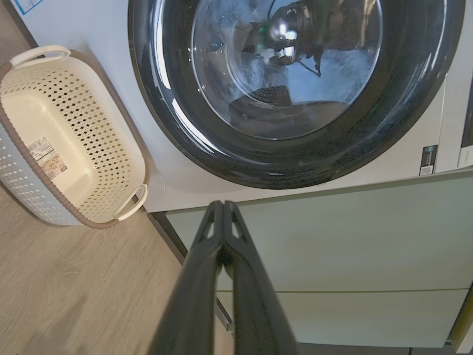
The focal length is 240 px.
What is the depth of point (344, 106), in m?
0.41
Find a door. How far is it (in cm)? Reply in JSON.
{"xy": [303, 170], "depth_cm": 46.5}
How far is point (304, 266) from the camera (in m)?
0.71
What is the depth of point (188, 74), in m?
0.45
